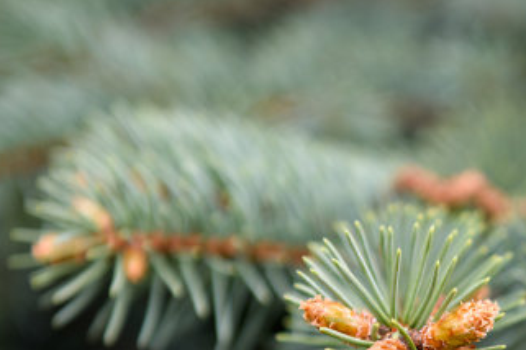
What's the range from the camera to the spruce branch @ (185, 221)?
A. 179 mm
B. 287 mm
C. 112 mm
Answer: A
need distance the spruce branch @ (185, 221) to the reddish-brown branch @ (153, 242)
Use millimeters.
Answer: 7 mm
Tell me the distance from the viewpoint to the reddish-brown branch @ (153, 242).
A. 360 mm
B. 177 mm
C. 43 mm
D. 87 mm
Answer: B
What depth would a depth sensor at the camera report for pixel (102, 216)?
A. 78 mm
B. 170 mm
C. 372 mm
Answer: B
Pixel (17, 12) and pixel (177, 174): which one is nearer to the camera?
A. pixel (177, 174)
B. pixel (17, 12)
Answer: A
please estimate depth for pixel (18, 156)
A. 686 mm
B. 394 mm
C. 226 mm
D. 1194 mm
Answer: C
